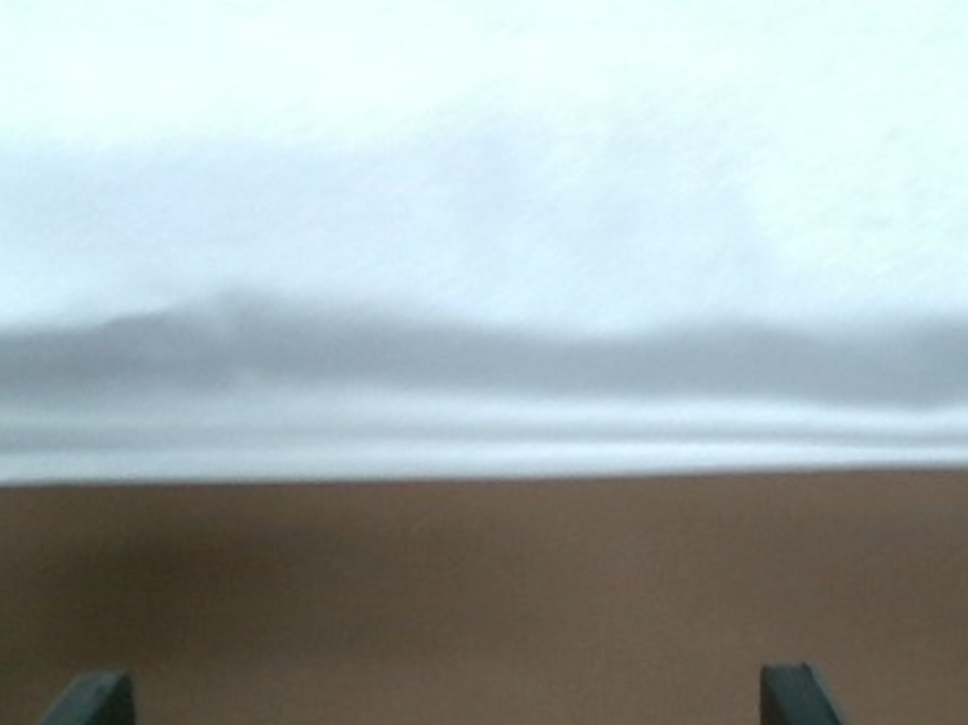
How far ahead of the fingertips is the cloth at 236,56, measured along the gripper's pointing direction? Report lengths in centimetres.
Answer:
18.1 cm in the pointing direction.
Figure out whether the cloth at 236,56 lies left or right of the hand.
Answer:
That's left.
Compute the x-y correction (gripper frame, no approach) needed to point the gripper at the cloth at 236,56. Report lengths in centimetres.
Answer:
Move 7.6 cm to the left and 11.4 cm up.
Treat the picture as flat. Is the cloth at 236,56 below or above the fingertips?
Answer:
In the picture, the cloth at 236,56 is above the fingertips.
